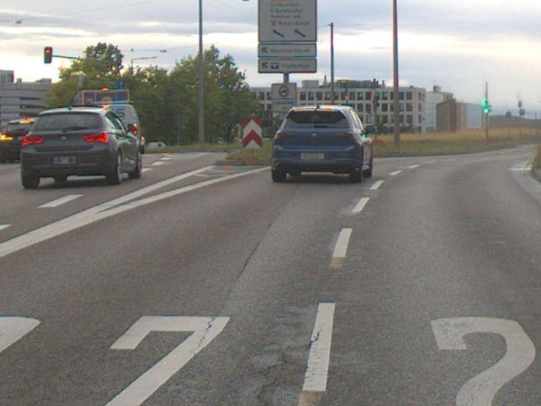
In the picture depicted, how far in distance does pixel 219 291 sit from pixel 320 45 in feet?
121

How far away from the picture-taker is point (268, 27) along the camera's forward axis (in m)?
47.9

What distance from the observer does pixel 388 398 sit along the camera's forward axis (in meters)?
7.14

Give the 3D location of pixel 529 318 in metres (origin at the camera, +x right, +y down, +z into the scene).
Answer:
(1.84, 0.79, 9.46)

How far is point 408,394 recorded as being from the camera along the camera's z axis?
713 cm

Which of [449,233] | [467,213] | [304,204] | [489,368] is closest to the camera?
[489,368]

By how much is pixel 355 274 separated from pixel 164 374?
450cm

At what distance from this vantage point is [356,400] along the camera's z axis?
6.98 meters

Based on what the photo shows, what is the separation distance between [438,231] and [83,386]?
929 centimetres

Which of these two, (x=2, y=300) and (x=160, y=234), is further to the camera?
(x=160, y=234)

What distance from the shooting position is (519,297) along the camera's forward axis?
34.8 feet

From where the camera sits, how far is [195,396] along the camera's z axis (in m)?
7.17

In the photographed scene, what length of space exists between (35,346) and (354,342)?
6.57 ft

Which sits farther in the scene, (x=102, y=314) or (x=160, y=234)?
(x=160, y=234)

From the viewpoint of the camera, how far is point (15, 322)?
32.2 ft

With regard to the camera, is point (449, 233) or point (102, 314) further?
point (449, 233)

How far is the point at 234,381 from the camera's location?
7506 mm

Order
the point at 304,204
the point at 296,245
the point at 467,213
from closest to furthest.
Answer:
the point at 296,245
the point at 467,213
the point at 304,204

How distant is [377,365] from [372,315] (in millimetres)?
1920

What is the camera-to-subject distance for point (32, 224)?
18039 mm

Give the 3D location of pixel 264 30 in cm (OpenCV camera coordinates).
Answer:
(-24, -585, 4791)

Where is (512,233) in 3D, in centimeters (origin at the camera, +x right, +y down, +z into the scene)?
(291, 37, 1593)

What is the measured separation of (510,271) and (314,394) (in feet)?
17.7
